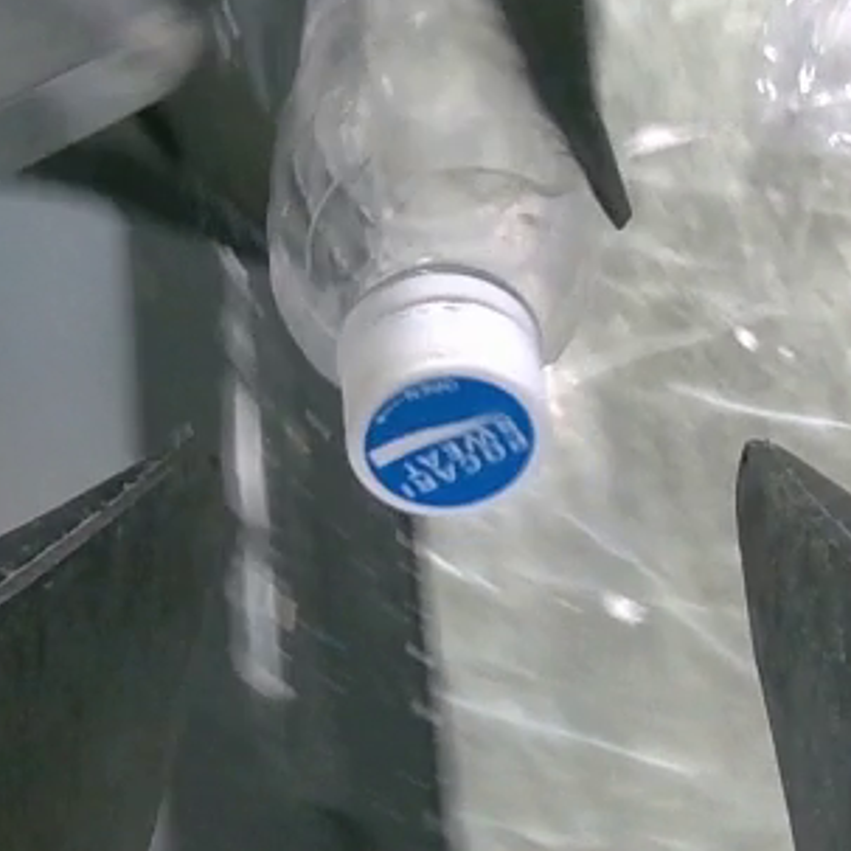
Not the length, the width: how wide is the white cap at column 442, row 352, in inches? approx. 1.1 inches
